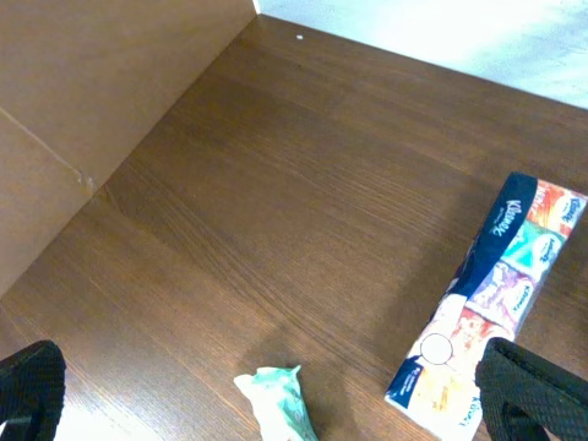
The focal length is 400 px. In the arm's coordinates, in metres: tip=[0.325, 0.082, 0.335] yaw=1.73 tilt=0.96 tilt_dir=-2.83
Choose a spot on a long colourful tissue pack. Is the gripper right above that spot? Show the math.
Long colourful tissue pack: at (537, 210)
Where the gripper would land: (358, 414)
Offset right in the image ≈ 0.190 m
Offset up in the image ≈ 0.176 m
Image right, in the arm's axes = (cos(yaw), sin(yaw)) = (cos(1.73), sin(1.73)) = (-0.159, 0.987)
Image up, in the arm's axes = (-sin(yaw), cos(yaw)) = (-0.987, -0.159)
Move = offset right · image right + offset up · image up = 0.190 · (-0.159, 0.987) + 0.176 · (-0.987, -0.159) = (-0.204, 0.160) m
Target = tip + move = (0.325, 0.082) + (-0.204, 0.160) = (0.121, 0.242) m
Distance to move = √((-0.204)² + 0.160²) = 0.259 m
Lined up (within 0.02 m)? 0.259 ≥ 0.02, so no
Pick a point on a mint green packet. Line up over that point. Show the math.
Mint green packet: at (270, 387)
Where the gripper would land: (358, 414)
Offset right in the image ≈ -0.079 m
Offset up in the image ≈ 0.022 m
Image right, in the arm's axes = (cos(yaw), sin(yaw)) = (cos(1.73), sin(1.73)) = (-0.159, 0.987)
Image up, in the arm's axes = (-sin(yaw), cos(yaw)) = (-0.987, -0.159)
Move = offset right · image right + offset up · image up = -0.079 · (-0.159, 0.987) + 0.022 · (-0.987, -0.159) = (-0.009, -0.081) m
Target = tip + move = (0.325, 0.082) + (-0.009, -0.081) = (0.316, 0.001) m
Distance to move = √((-0.009)² + (-0.081)²) = 0.081 m
Lined up before the move (within 0.02 m)? 0.081 ≥ 0.02, so no
